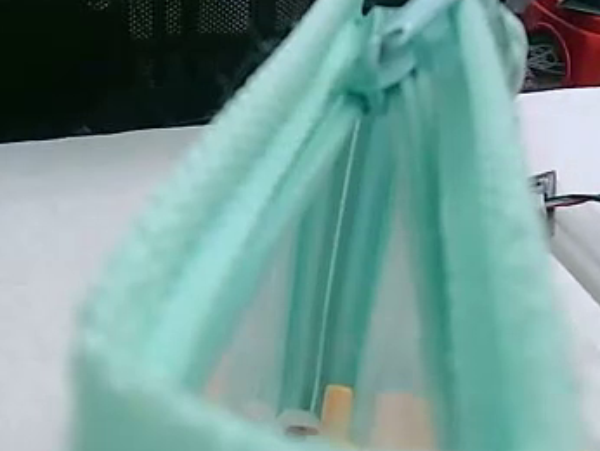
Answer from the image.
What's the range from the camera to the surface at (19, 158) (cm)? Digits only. 48.2
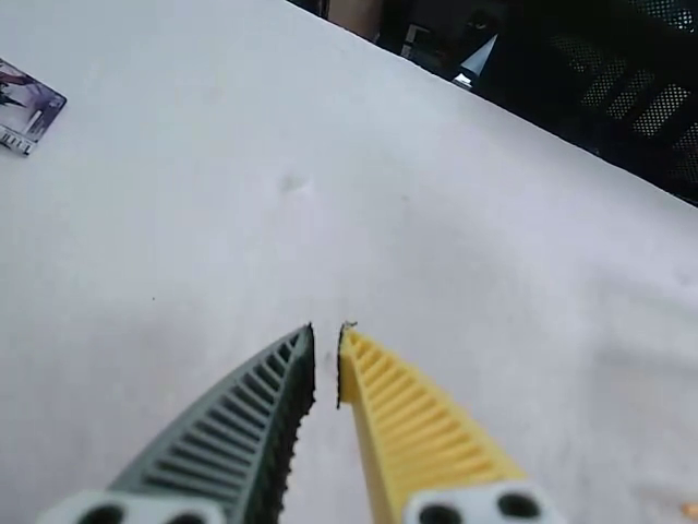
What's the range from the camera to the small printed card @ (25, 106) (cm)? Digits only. 27.2
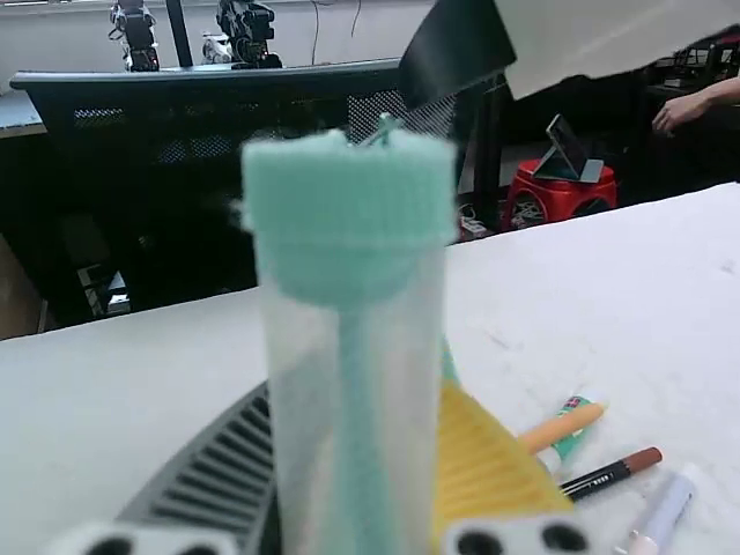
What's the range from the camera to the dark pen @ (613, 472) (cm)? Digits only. 27.9
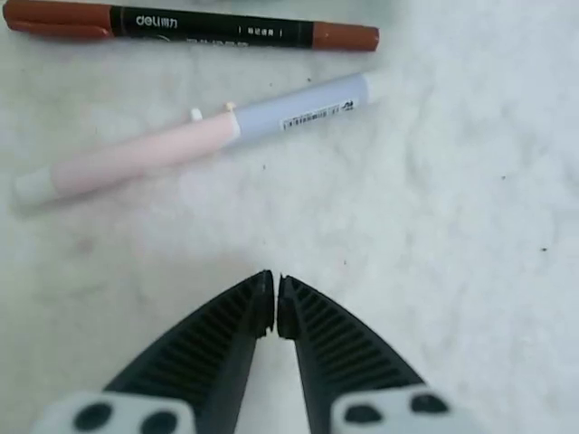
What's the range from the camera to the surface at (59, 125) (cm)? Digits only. 15.9
